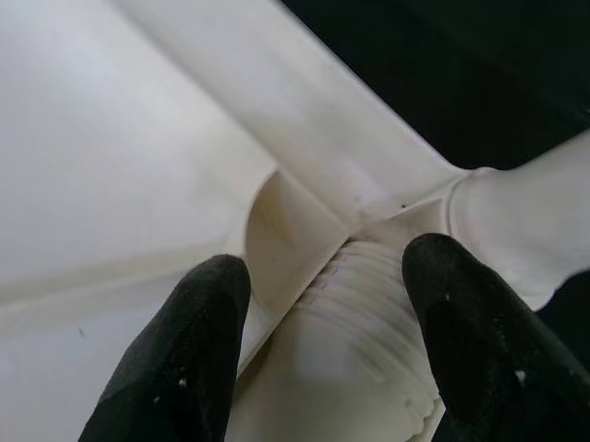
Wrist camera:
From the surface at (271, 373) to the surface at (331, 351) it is 1.7 centimeters.
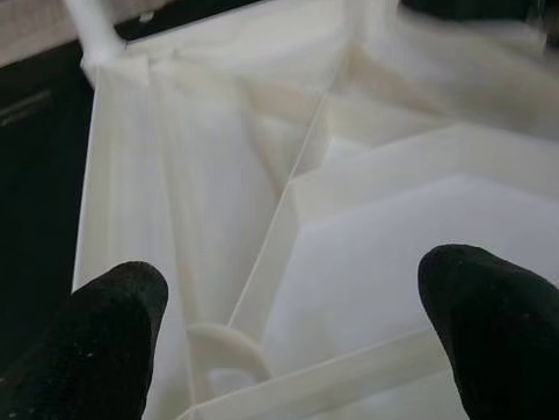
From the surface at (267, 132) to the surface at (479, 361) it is 30.4 centimeters.
